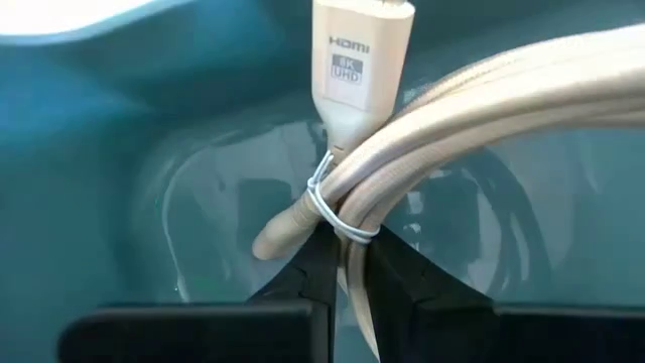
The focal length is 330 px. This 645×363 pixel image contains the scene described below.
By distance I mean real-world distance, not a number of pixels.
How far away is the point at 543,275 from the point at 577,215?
0.096 feet

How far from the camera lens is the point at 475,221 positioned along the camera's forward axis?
0.138 metres

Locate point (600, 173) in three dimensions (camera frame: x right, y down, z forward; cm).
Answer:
(11.5, -0.2, 13.4)

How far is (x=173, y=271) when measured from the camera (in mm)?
149

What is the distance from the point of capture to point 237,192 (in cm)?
14.3

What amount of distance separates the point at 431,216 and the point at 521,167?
0.042 metres

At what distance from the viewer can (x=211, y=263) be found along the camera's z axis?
14.7 centimetres

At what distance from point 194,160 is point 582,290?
175 millimetres

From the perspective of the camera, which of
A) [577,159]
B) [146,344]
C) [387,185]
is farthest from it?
[577,159]

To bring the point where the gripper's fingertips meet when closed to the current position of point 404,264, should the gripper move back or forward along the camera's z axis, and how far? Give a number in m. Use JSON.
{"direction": "back", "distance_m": 0.034}

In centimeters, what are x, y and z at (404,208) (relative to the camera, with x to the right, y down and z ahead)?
(3.5, 1.2, 13.9)

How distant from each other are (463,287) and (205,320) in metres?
0.052

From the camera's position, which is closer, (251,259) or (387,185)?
(387,185)

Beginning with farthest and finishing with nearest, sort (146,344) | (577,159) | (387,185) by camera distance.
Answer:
(577,159)
(387,185)
(146,344)

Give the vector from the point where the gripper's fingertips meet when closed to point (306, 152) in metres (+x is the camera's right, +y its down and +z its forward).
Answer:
(-0.017, -0.030, 0.029)

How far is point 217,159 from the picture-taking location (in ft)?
0.465

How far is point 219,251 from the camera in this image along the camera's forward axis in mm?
146

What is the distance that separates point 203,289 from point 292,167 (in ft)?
0.229

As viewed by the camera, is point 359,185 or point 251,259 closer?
point 359,185

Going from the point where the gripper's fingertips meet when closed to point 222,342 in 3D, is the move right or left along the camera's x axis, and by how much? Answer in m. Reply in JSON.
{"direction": "left", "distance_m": 0.021}

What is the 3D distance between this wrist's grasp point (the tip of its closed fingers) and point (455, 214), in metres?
0.054

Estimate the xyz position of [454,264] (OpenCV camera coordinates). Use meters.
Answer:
(0.057, 0.036, 0.140)

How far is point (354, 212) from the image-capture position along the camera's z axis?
9.2 cm

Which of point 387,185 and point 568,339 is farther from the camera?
point 387,185

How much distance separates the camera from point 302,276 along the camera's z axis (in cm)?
6.9

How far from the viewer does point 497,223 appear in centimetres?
13.8

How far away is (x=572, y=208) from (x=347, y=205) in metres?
0.107
